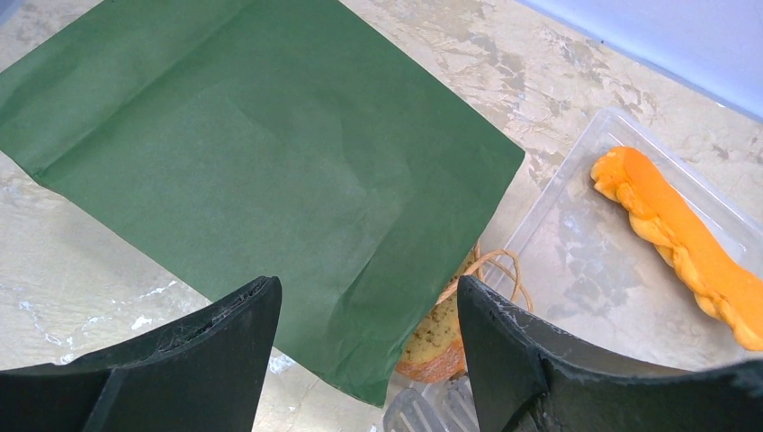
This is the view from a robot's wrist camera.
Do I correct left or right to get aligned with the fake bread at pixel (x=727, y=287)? Right
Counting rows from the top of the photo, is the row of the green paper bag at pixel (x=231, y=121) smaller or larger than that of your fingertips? Smaller
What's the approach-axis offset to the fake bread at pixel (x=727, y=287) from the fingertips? About 10.9 cm
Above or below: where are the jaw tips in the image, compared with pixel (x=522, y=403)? Above
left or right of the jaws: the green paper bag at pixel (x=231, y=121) Left
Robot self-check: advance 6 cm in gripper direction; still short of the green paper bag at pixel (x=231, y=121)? Yes
